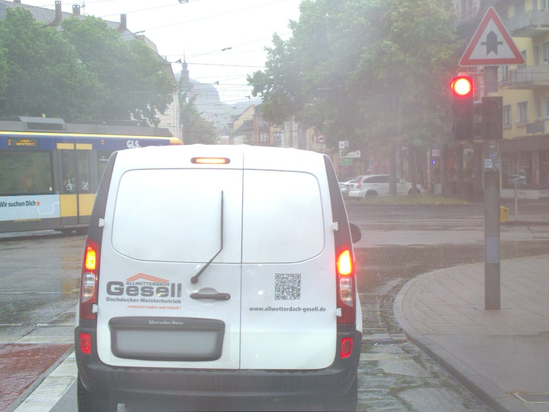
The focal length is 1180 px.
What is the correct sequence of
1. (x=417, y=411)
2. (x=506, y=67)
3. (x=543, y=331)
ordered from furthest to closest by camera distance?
(x=506, y=67) > (x=543, y=331) > (x=417, y=411)

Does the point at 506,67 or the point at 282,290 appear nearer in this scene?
the point at 282,290

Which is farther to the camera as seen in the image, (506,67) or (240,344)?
(506,67)

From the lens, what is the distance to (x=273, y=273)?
6.82m

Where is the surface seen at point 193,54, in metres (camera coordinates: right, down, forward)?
(-0.47, -0.88, 6.87)

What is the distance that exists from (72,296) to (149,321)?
469mm

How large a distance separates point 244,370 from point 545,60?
245 inches

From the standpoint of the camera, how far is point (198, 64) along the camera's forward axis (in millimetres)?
6777

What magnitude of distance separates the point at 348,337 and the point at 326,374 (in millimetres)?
253

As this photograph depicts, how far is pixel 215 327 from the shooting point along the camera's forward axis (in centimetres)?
682

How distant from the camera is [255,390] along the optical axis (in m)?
6.69

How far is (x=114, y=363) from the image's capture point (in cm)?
686

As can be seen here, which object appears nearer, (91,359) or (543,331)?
(91,359)

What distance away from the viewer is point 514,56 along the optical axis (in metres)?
14.7

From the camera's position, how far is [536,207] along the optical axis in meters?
11.9

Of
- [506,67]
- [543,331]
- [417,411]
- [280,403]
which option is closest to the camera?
[280,403]

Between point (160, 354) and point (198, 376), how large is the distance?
254mm

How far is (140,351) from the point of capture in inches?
271

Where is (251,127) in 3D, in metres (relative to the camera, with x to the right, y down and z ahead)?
(-0.13, -0.46, 6.90)

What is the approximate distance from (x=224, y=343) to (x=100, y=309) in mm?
755

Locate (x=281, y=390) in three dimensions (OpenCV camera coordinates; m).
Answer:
(0.04, 1.06, 6.79)

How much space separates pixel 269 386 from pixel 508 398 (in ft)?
7.28

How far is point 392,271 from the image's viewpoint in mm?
6869
